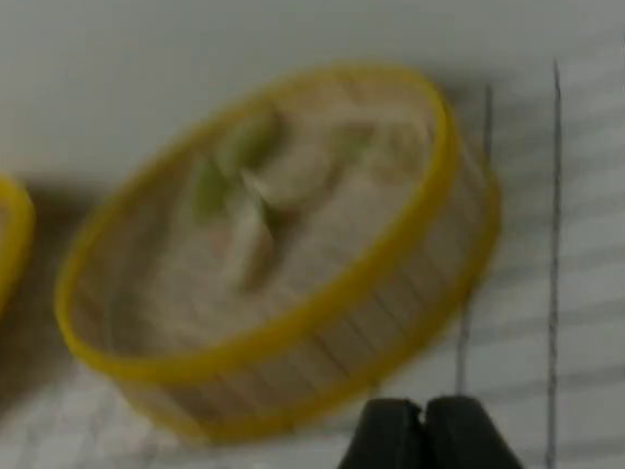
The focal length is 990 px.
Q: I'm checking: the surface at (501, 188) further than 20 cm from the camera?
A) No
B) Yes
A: B)
